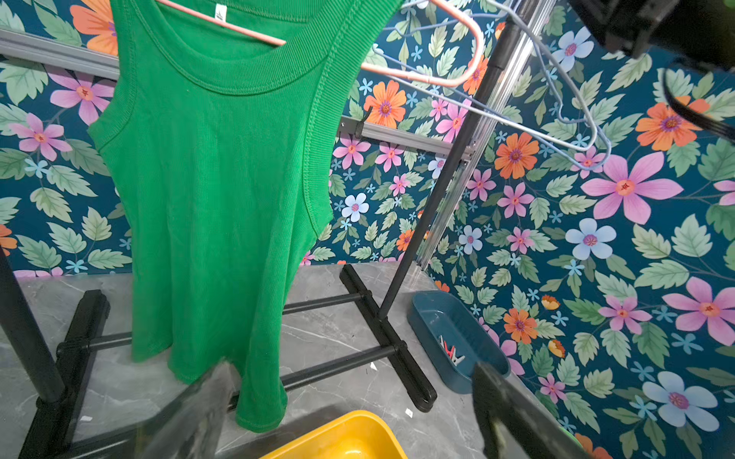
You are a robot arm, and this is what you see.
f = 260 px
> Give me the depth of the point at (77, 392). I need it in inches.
14.1
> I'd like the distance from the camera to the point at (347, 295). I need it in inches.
27.0
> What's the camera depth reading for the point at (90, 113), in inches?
16.9
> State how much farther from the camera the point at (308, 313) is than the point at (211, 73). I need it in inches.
15.5
